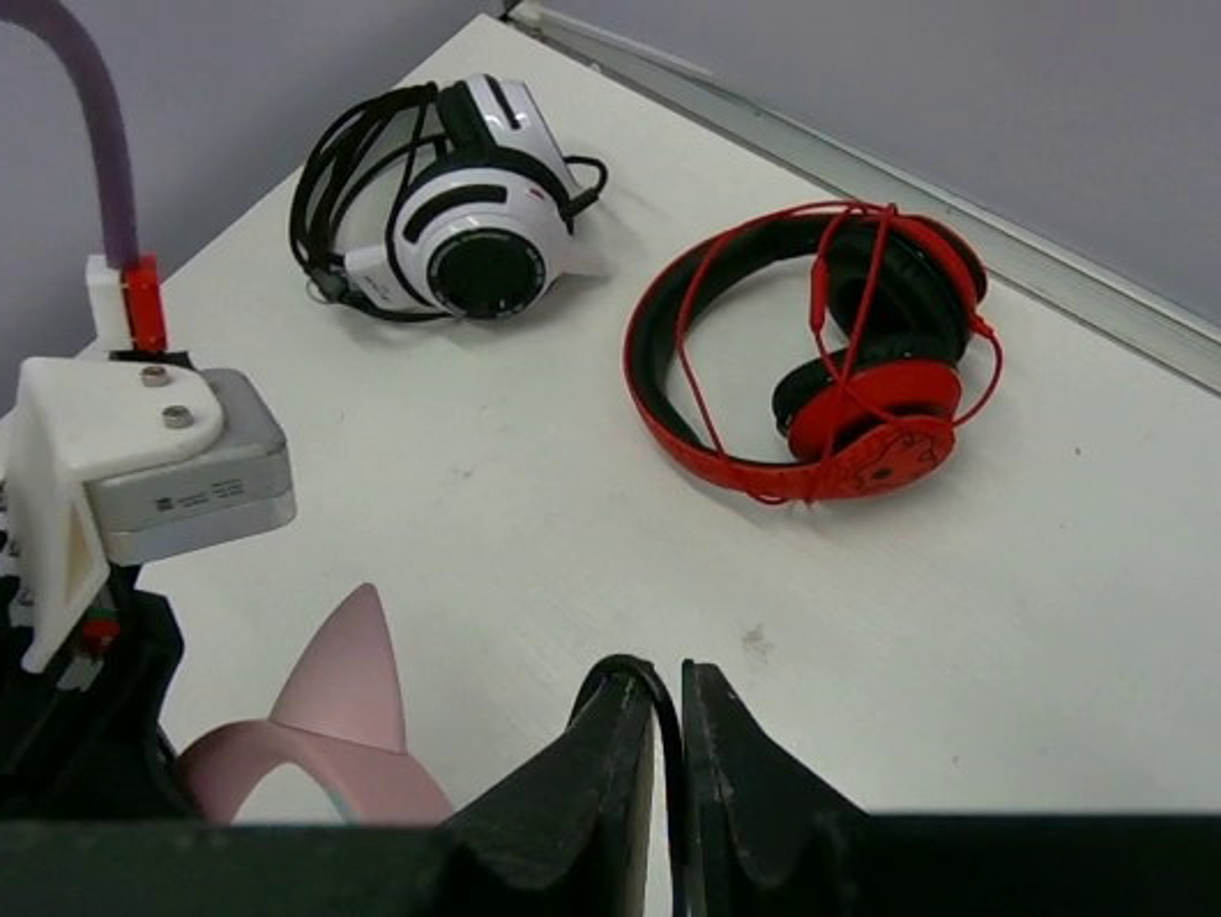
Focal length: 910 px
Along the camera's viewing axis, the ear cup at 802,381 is 17 inches out.
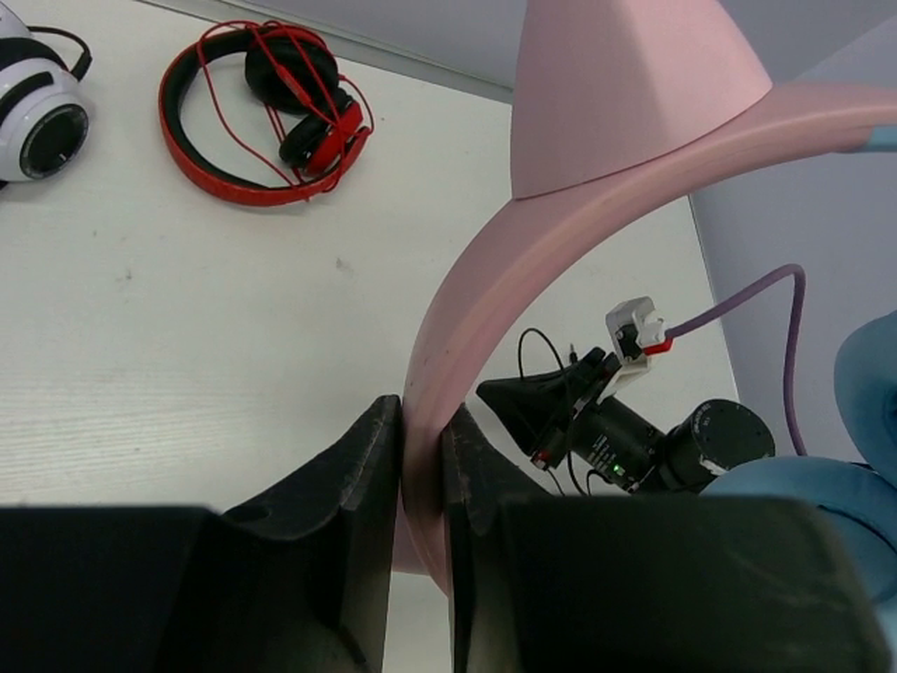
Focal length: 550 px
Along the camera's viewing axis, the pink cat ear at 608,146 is 4 inches out.
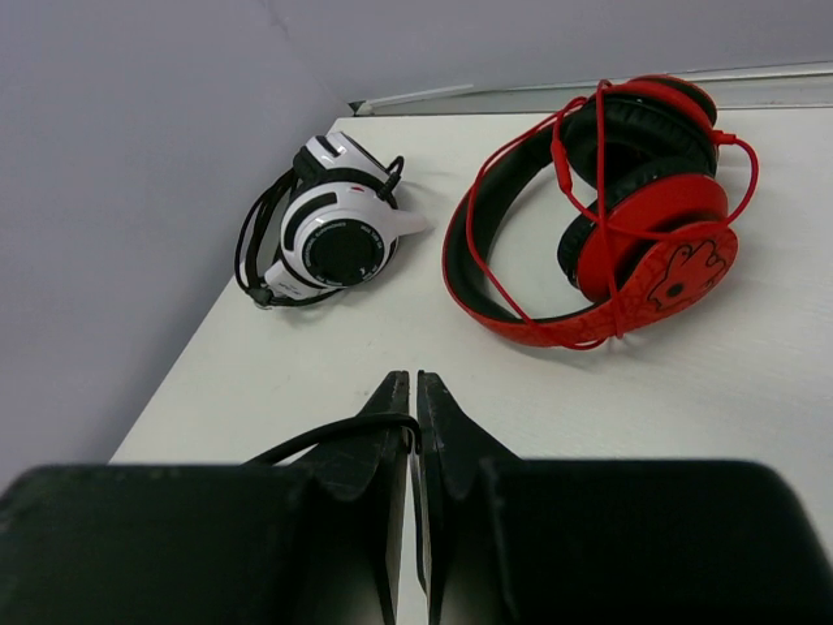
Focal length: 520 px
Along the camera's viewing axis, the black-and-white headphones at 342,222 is 16 inches out.
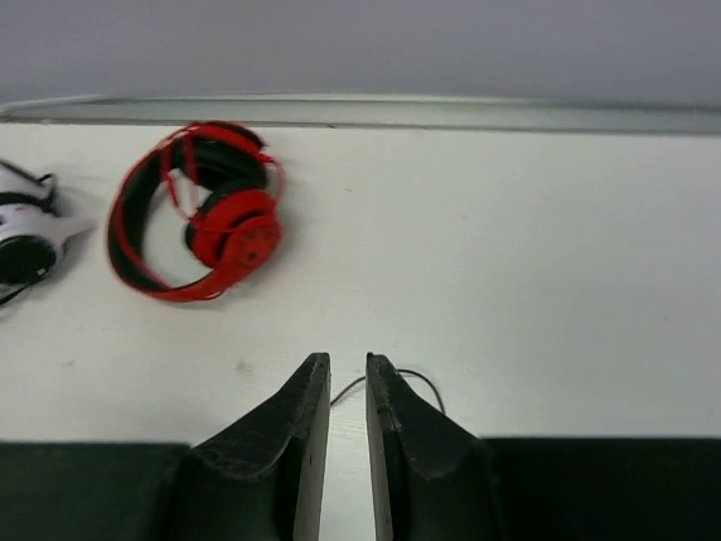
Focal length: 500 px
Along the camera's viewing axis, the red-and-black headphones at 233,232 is 16 inches out.
